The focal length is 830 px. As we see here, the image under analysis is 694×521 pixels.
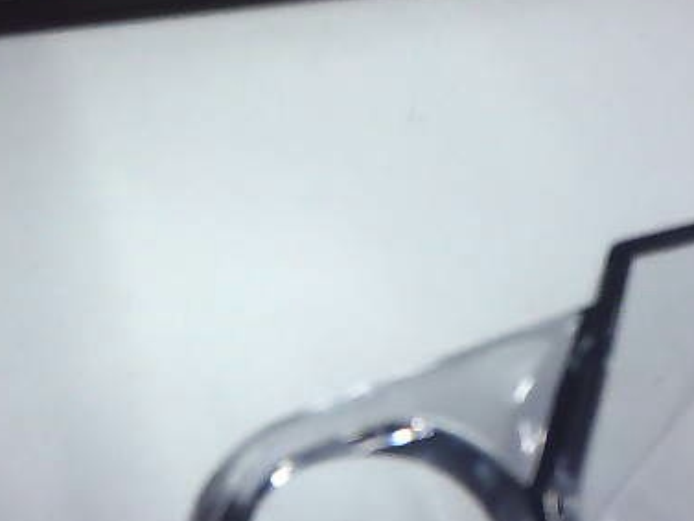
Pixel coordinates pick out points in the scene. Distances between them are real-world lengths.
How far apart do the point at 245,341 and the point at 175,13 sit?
0.389ft

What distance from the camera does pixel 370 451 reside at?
18.0 cm

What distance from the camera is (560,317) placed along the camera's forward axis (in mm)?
204

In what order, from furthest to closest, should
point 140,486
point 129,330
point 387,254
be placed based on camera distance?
point 387,254
point 129,330
point 140,486

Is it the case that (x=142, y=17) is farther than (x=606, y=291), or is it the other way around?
(x=142, y=17)

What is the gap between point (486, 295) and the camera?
20.2cm

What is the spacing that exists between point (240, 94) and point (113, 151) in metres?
0.041

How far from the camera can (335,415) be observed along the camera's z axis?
7.14 inches

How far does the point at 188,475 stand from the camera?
167 mm

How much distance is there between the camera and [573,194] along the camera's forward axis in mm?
226

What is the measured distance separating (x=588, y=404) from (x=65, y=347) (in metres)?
0.119

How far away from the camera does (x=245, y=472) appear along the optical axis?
170 mm

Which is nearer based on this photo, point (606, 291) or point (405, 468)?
point (405, 468)

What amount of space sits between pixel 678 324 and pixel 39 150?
169 millimetres

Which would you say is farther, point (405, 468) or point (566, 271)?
point (566, 271)

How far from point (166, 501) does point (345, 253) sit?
0.073 meters

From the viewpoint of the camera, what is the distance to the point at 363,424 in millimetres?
183

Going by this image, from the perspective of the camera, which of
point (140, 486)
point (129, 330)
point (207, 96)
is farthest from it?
point (207, 96)

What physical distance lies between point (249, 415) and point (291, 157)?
0.251ft

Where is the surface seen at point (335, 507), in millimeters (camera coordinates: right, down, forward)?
(-2, 50, 172)

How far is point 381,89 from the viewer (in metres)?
0.244

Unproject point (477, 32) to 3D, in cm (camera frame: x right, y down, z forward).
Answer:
(4.1, -7.2, 26.5)

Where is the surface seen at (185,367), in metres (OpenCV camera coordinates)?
(-0.035, 0.023, 0.181)
